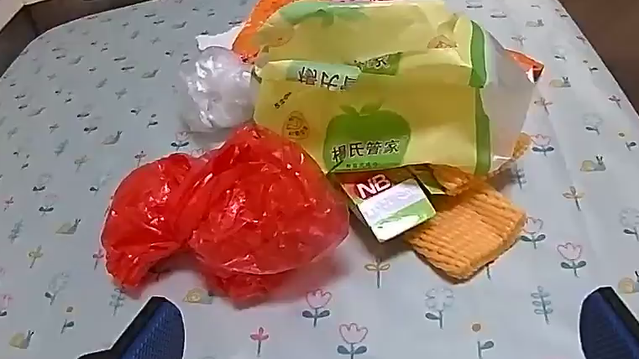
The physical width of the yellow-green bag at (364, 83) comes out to 9.2 centimetres.
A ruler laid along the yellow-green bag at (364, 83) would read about 15.3 centimetres.
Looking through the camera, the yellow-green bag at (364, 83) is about 27.1 centimetres away.
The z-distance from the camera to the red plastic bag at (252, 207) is 25.7 centimetres.
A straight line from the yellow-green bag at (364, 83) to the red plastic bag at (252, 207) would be 8.7 centimetres long.
